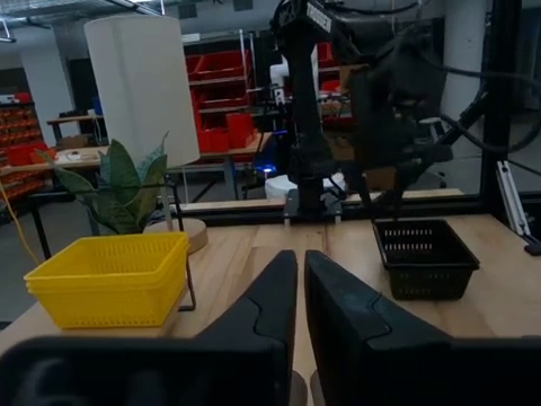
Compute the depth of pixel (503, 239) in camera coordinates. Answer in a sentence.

The depth of pixel (503, 239) is 65.1 cm.

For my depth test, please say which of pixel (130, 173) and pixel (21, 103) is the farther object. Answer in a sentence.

Looking at pixel (130, 173) and pixel (21, 103), the one further back is pixel (21, 103).

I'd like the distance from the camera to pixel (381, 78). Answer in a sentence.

Pixel (381, 78) sits 44.5 cm from the camera.

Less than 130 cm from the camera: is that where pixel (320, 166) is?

yep

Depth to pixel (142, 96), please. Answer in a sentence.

Judging by eye, pixel (142, 96) is 60.8 cm from the camera.

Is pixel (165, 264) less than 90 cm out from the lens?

yep

